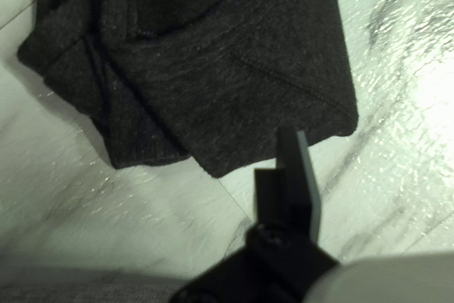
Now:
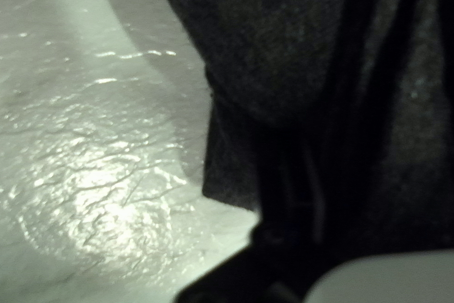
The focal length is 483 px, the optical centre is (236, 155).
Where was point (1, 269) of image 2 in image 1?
[12, 220]
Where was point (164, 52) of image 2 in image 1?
hidden
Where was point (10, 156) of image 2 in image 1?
[5, 158]
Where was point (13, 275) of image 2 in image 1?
[19, 222]
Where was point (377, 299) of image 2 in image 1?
on the gripper
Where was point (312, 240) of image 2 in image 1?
on the gripper
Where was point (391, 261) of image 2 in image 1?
on the gripper
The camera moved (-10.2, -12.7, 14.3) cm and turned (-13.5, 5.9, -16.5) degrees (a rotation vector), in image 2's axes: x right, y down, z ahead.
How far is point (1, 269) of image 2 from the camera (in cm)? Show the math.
In image 1: (12, 220)
Lens distortion: small
With the camera's turn undone = (12, 220) rotated by (13.5, -5.9, 16.5) degrees = (-48, 29)
Shift in y = 29 - 269 = -240 px
Pixels from centre = 29 - 155 = -126 px
Depth = (focal length × move down - pixels from centre × move ahead) / shift = (483 × (-12.7) - (-126) × 14.3) / (-240) = (-6134.1 - (-1801.8)) / (-240) = -4332.3 / (-240) = 18.1 cm
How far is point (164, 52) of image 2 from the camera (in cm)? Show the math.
In image 1: hidden, so can't triangulate
Depth ≈ 16.2 cm
